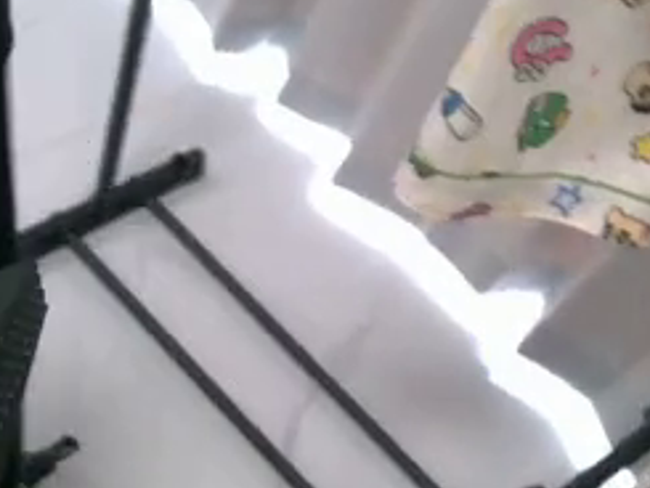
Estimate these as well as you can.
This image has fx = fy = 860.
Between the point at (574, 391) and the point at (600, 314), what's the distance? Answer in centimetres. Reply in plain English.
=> That's roughly 14 cm.
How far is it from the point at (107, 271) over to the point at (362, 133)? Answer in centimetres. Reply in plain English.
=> It comes to 49 cm.
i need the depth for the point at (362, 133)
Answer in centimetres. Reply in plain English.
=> 144 cm or so.
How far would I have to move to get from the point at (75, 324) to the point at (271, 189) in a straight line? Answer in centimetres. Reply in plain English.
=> It comes to 39 cm.
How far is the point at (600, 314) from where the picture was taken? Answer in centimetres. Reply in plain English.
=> It's about 125 cm away.
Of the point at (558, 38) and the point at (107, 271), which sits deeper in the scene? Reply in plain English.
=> The point at (107, 271).
